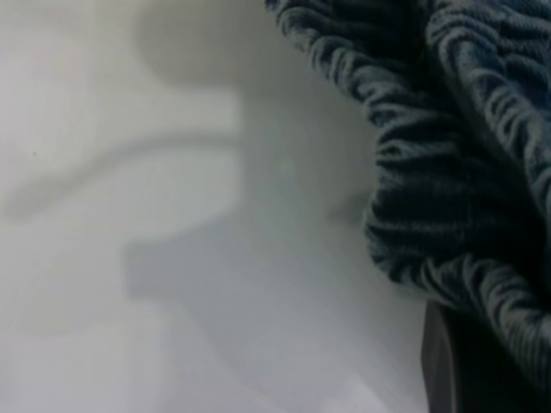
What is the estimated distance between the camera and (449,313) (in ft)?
0.376

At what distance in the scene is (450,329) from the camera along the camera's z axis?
4.23 inches

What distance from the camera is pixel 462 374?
92 millimetres

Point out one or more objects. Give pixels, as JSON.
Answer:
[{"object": "ruffled waistband", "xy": [448, 172]}]
